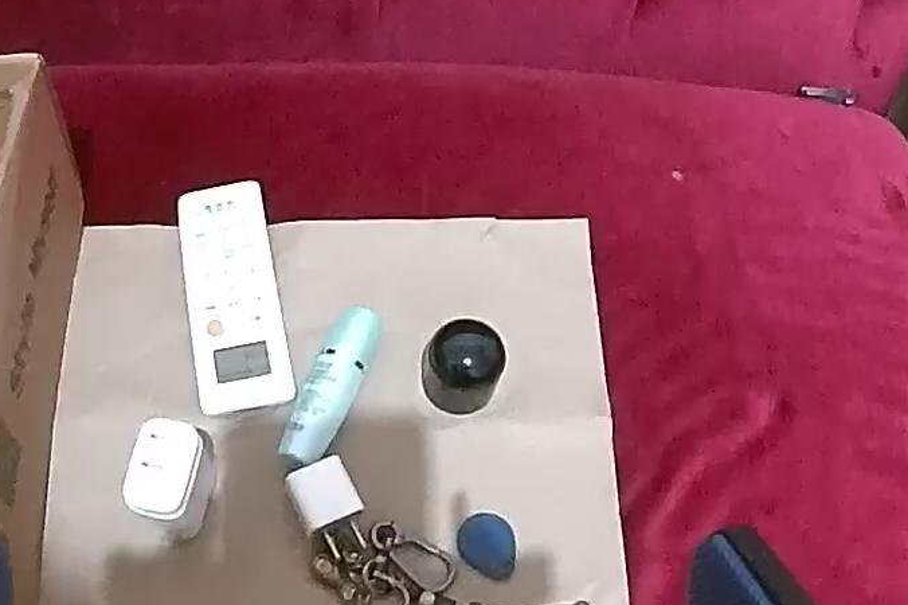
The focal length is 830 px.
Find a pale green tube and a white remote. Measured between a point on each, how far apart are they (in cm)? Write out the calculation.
Pale green tube: pixel (331, 382), depth ≈ 39.9 cm
White remote: pixel (235, 299), depth ≈ 42.8 cm
Difference in the image plane ≈ 6.4 cm
Depth difference = 42.8 − 39.9 = 2.9 cm
Distance = √(difference in the image plane² + depth difference²) = √(6.4² + 2.9²) = 7.0 cm
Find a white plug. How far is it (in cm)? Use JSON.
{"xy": [323, 499], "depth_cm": 36.8}
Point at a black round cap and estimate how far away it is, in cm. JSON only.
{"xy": [461, 365], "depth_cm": 39.0}
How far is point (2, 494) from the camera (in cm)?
31.9
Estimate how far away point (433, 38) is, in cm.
56.5
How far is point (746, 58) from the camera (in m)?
0.57
